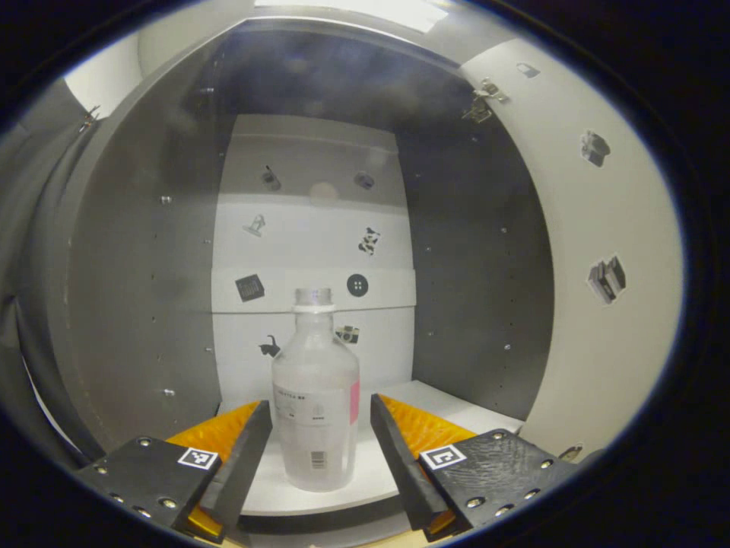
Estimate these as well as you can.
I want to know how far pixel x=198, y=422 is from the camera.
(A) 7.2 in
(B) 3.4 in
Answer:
(A) 7.2 in
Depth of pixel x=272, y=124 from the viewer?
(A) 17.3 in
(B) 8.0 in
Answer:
(A) 17.3 in
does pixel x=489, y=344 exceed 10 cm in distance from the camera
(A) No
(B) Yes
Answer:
(B) Yes
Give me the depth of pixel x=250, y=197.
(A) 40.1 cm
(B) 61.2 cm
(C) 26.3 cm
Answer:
(A) 40.1 cm
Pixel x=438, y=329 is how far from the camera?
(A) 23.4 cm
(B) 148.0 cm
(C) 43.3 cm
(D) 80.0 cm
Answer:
(C) 43.3 cm
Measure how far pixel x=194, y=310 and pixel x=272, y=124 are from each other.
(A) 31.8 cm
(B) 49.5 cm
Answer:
(B) 49.5 cm
